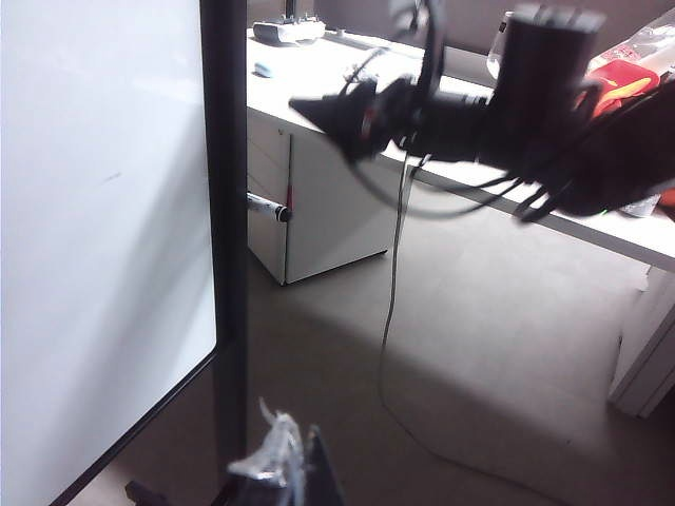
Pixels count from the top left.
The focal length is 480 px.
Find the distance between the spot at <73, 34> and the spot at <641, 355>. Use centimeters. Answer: The segment joining the spot at <73, 34> and the spot at <641, 355> has a length of 150.8 centimeters.
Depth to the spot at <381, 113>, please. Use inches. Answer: From where the picture was taken, the spot at <381, 113> is about 15.1 inches away.
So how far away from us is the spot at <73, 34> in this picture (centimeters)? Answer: The spot at <73, 34> has a depth from the camera of 27.2 centimeters.
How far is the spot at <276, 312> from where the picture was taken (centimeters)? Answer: The camera sees the spot at <276, 312> at a depth of 160.6 centimeters.
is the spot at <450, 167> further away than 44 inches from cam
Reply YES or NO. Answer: NO
